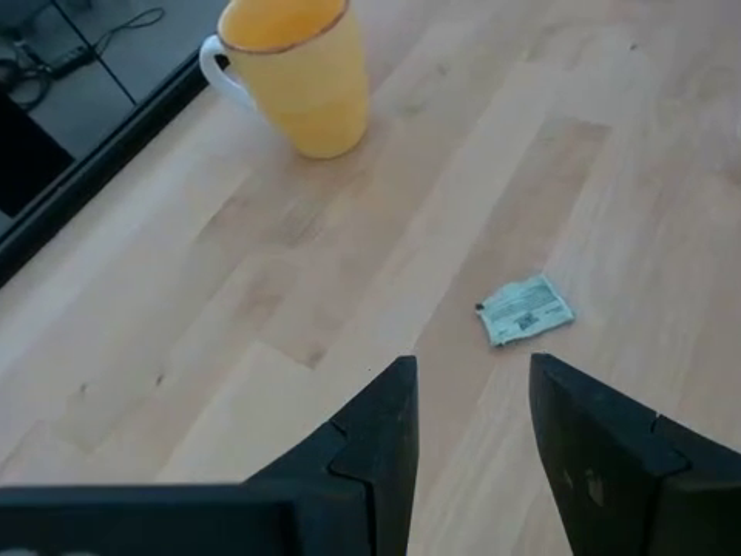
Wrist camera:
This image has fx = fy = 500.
Operator: Left of the end effector or right of it, where's the cup @ (315, 68)?
Robot: left
Operator: In the wrist image, what vertical offset does the cup @ (315, 68) have from the end effector's pointing axis?
Robot: up: 75 mm
